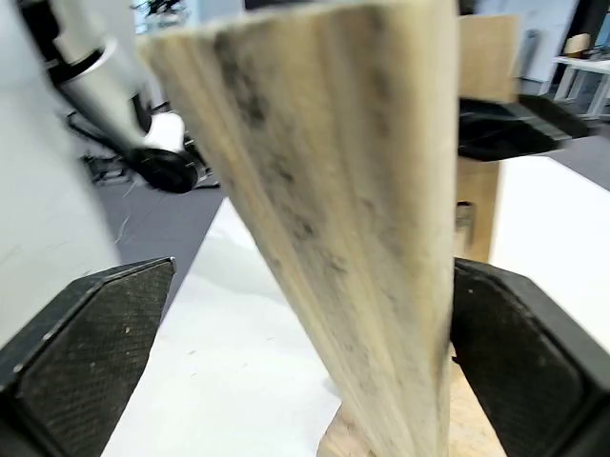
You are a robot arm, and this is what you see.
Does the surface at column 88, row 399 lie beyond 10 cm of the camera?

no

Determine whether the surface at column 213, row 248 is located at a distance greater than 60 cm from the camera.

no

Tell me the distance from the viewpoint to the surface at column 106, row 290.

7 cm

